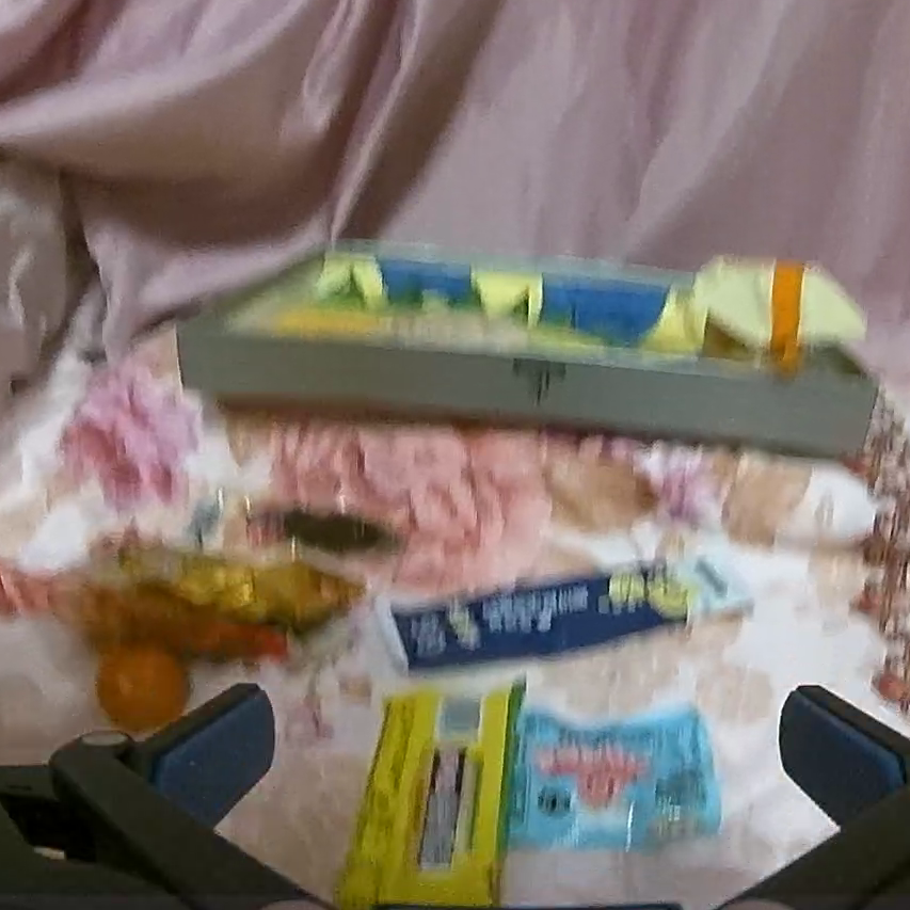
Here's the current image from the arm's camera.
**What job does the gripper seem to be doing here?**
Probably sorting items into a tray.

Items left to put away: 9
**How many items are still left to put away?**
There are 9 items left to put away.

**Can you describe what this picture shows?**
A blurry view from a gripper shows several colourful packets and a round orange item on a floral cloth, with a grey tray holding more items behind them and pink fabric in the background.

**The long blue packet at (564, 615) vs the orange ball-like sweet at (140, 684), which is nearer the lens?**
the orange ball-like sweet

